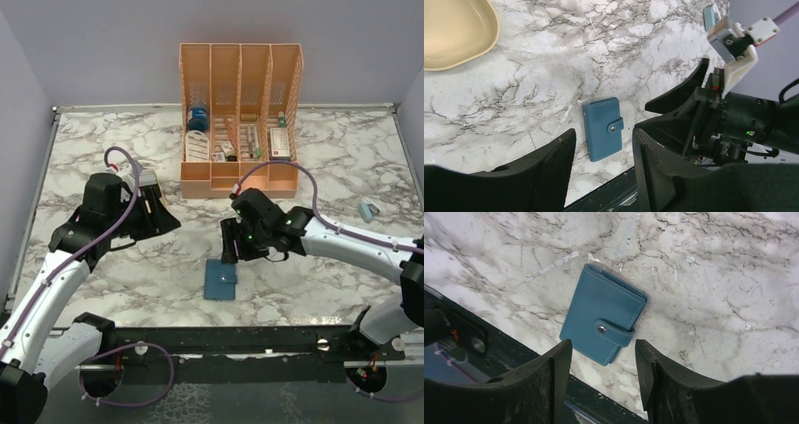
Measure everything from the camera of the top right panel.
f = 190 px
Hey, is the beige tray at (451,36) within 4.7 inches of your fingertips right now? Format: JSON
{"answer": false}

